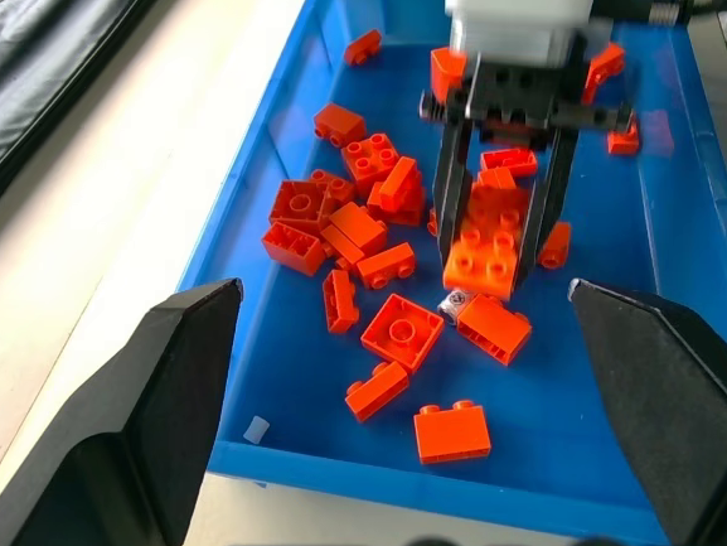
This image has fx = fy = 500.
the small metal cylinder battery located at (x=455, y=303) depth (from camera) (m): 0.23
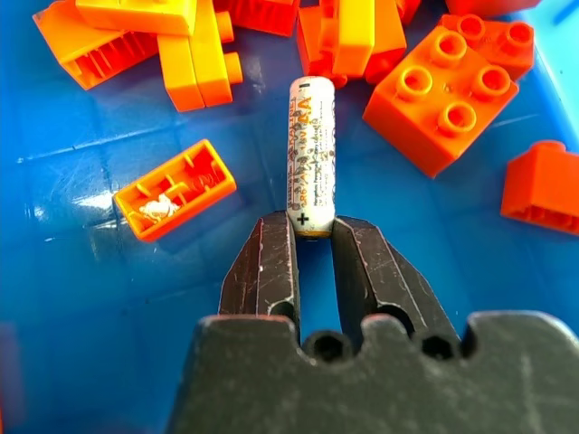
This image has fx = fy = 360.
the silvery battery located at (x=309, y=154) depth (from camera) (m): 0.11
